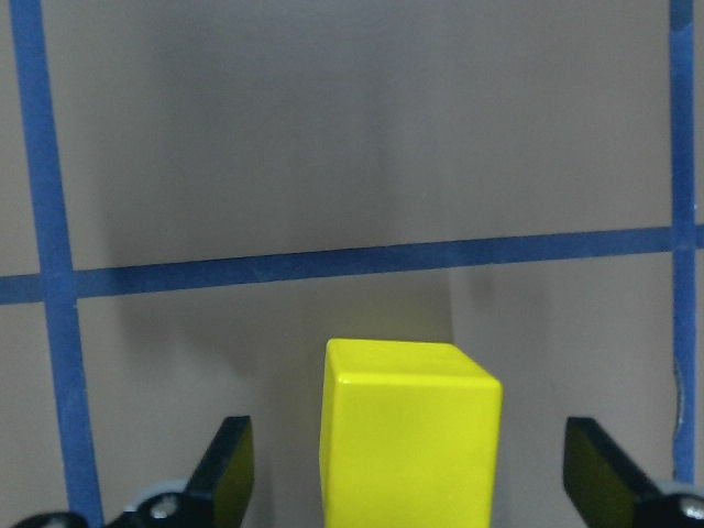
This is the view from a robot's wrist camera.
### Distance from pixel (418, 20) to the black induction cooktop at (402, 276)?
I can't tell, because I don't see any black induction cooktop.

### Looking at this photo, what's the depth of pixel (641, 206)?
Approximately 20.8 cm

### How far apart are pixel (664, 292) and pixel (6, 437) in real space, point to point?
Approximately 26.5 cm

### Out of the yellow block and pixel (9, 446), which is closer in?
The yellow block

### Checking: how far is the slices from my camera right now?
The camera can't see the slices from here.

